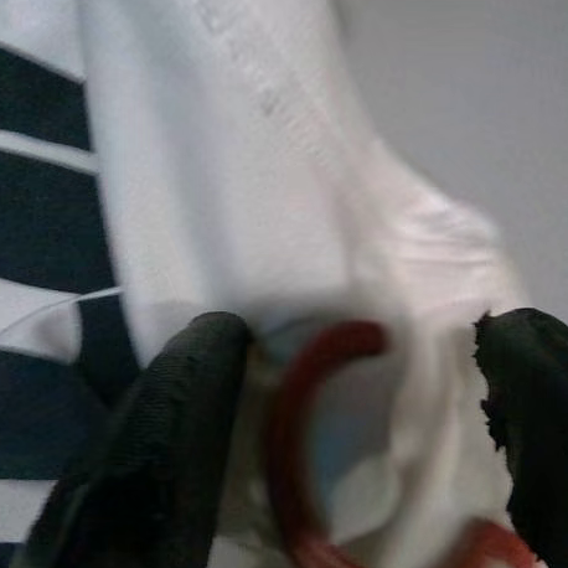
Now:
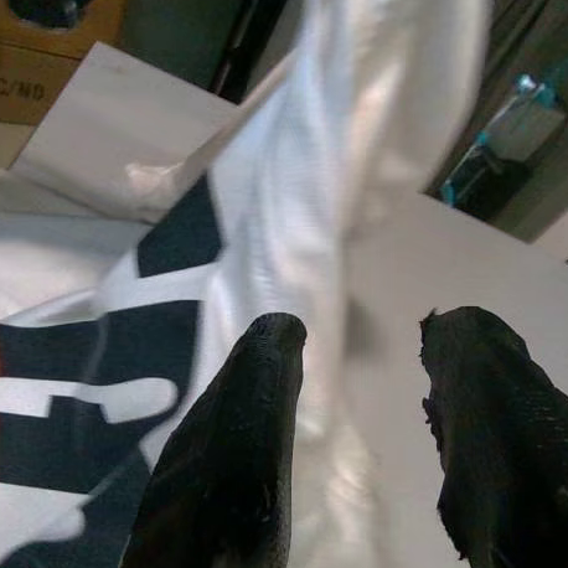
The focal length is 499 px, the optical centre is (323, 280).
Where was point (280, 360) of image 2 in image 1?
on the gripper
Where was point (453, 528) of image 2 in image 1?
on the gripper
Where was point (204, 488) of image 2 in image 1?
on the gripper
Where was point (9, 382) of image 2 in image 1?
out of view
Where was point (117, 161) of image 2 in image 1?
out of view
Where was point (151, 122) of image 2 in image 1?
out of view
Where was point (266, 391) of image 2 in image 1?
on the gripper
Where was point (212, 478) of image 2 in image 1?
on the gripper
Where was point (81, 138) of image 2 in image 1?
out of view
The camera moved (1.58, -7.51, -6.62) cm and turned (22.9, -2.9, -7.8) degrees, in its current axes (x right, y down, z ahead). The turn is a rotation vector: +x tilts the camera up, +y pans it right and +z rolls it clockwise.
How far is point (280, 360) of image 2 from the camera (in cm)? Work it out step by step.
In image 1: it moves with the camera, so can't triangulate
Depth by eye ≈ 8.0 cm
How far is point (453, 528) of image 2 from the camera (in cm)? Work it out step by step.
In image 1: it moves with the camera, so can't triangulate
Depth by eye ≈ 7.5 cm
